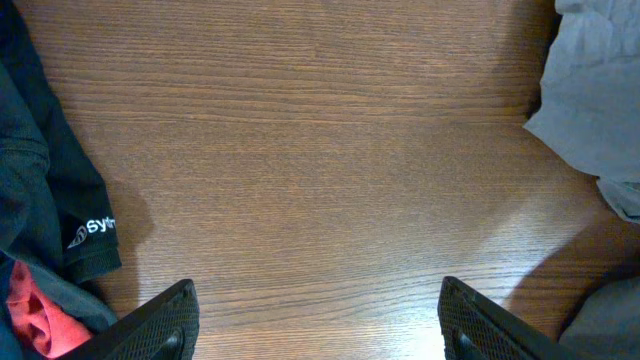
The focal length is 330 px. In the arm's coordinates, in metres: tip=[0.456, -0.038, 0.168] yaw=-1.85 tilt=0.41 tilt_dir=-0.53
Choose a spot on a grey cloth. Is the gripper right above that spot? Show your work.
Grey cloth: pixel (585, 123)
Spot straight below the gripper: (296, 208)
Offset right in the picture ≈ 0.251 m
Offset up in the picture ≈ 0.074 m
Picture right, in the arm's axes = (cos(yaw), sin(yaw)) = (cos(-1.85), sin(-1.85)) = (-0.276, -0.961)
Picture up, in the arm's axes = (-sin(yaw), cos(yaw)) = (0.961, -0.276)
Move = offset right · picture right + offset up · picture up = 0.251 · (-0.276, -0.961) + 0.074 · (0.961, -0.276) = (0.002, -0.262) m
Goal = tip + move = (0.456, -0.038) + (0.002, -0.262) = (0.458, -0.300) m
Distance to move = √(0.002² + (-0.262)²) = 0.262 m
Lined up (within 0.02 m)? 0.262 ≥ 0.02, so no
